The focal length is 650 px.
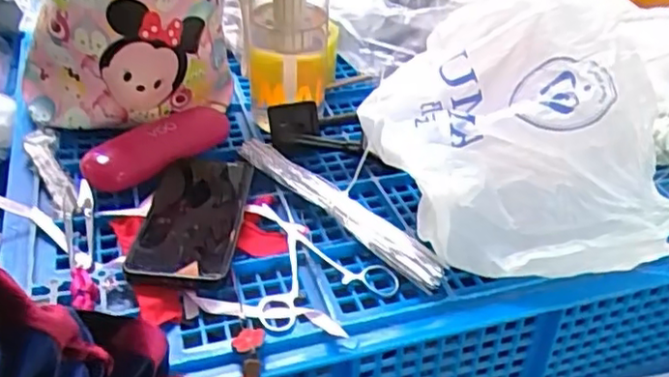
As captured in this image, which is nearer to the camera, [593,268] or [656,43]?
[593,268]

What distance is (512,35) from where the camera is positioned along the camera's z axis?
52.8 centimetres

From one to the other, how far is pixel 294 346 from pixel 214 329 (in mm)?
62

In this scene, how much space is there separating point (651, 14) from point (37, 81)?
0.579m

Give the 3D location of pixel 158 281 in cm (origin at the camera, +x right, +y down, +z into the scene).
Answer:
(-13.1, 6.9, 48.5)

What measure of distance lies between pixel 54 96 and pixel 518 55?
446mm

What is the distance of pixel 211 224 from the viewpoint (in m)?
0.759

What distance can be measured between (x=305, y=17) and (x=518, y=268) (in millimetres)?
315

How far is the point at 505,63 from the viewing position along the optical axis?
0.529 metres

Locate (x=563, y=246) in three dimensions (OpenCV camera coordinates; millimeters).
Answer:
(176, 44, 502)

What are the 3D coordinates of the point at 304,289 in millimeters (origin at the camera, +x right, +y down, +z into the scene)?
(-24, 79, 512)

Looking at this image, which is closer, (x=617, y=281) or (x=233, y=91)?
(x=617, y=281)

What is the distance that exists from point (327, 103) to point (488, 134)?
271 mm

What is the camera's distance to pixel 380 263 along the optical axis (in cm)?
52.7

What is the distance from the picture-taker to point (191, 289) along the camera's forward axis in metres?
0.488

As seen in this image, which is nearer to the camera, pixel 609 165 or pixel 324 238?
pixel 609 165

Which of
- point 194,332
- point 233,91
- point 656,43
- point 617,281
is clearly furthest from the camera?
point 233,91

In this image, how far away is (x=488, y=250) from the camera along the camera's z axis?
51.5cm

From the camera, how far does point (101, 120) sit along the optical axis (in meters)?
0.636

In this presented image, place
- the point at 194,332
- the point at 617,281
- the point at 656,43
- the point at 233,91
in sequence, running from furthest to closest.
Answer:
the point at 233,91 > the point at 656,43 > the point at 617,281 > the point at 194,332

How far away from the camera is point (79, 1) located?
0.560 metres

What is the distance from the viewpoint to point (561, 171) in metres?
0.514

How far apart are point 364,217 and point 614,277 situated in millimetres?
204
